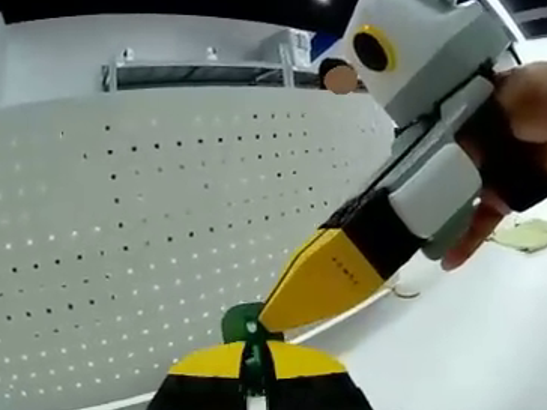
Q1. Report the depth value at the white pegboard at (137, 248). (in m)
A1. About 0.317 meters.

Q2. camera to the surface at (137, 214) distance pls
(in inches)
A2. 12.4 inches or so.

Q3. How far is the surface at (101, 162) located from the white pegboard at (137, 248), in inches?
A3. roughly 3.9 inches

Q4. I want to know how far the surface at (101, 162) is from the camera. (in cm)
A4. The camera is 28.9 centimeters from the surface at (101, 162).

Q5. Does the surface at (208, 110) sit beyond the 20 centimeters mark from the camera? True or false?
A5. true

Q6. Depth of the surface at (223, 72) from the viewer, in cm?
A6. That's 254.1 centimeters.

